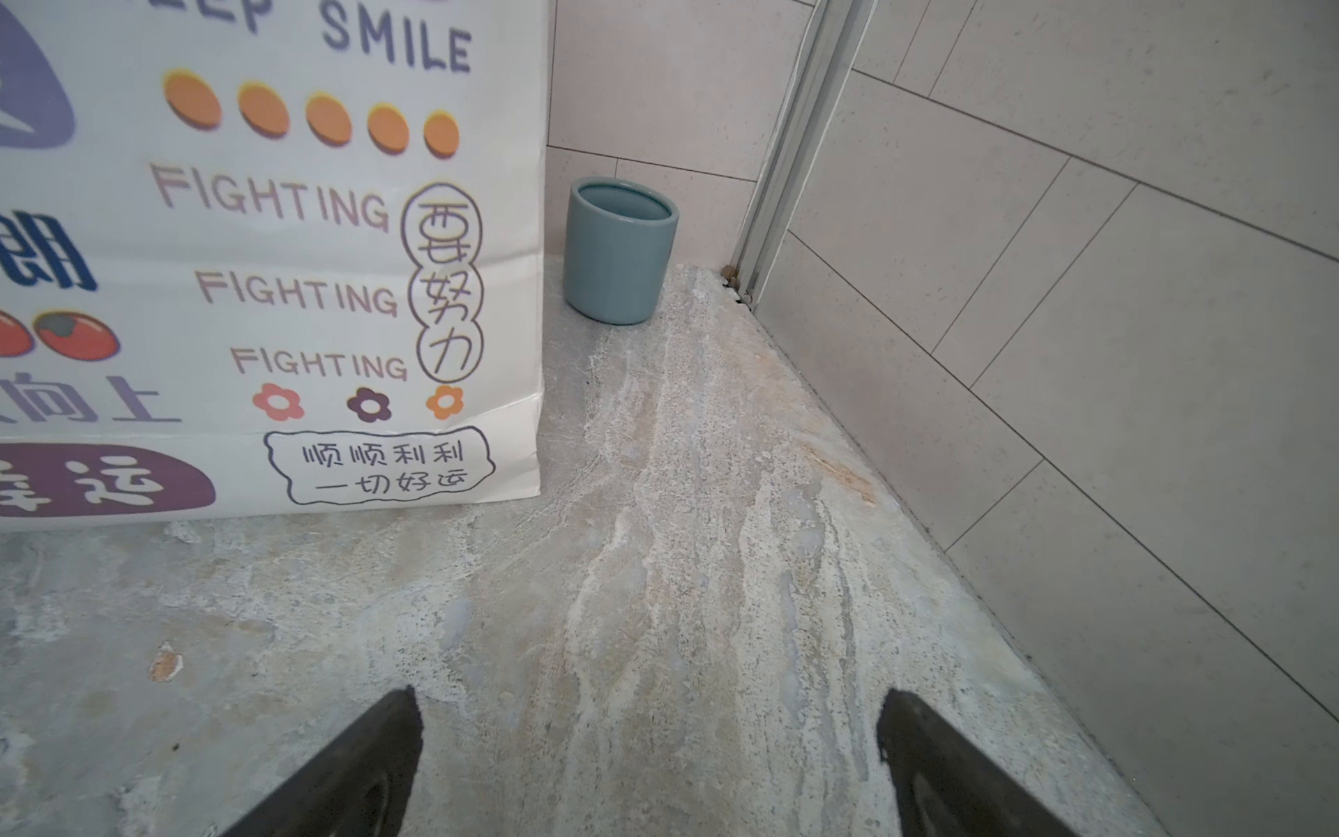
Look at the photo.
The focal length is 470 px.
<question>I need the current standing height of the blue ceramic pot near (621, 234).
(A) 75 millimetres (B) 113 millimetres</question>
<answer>(A) 75 millimetres</answer>
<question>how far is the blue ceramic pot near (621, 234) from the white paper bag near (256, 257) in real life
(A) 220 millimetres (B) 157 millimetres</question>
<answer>(A) 220 millimetres</answer>
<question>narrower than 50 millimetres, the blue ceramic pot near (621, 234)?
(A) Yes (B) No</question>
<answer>(B) No</answer>
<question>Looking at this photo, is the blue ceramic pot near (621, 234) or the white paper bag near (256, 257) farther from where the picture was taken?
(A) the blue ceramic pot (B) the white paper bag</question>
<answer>(A) the blue ceramic pot</answer>
